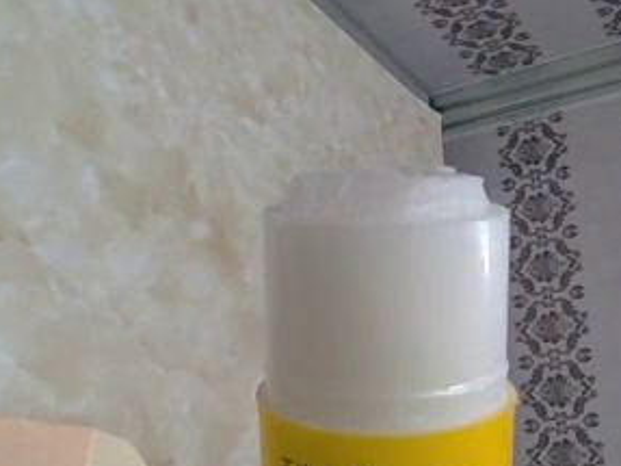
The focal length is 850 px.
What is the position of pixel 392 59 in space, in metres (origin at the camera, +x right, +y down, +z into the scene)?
(0.078, -0.161, 0.806)

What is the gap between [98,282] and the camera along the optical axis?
40.5 cm

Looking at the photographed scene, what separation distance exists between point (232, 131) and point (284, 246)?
456mm

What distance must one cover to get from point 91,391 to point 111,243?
0.236ft

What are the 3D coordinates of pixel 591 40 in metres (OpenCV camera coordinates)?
(0.263, -0.179, 0.786)

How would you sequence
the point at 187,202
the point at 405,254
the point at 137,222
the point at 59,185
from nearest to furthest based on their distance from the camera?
1. the point at 405,254
2. the point at 59,185
3. the point at 137,222
4. the point at 187,202

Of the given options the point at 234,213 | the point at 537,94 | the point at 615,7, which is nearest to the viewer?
the point at 234,213

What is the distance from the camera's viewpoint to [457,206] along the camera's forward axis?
0.07m

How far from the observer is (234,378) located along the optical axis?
478 mm

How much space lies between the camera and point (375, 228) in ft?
0.23

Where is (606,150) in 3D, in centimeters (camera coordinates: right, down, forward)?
(28.5, -7.9, 80.2)

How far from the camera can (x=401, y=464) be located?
0.07 m

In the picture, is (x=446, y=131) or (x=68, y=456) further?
(x=446, y=131)

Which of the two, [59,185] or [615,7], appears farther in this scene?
[615,7]

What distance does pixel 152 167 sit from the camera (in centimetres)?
45.5

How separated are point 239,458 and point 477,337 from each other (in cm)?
41.3

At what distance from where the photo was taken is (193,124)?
0.49 meters

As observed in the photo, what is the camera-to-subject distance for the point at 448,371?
0.07 metres

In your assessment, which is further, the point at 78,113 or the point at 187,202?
the point at 187,202

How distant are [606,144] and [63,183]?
0.57 metres

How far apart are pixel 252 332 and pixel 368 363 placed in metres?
0.43

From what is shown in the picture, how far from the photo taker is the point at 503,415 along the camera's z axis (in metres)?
0.08

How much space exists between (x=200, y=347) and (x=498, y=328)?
0.39 meters
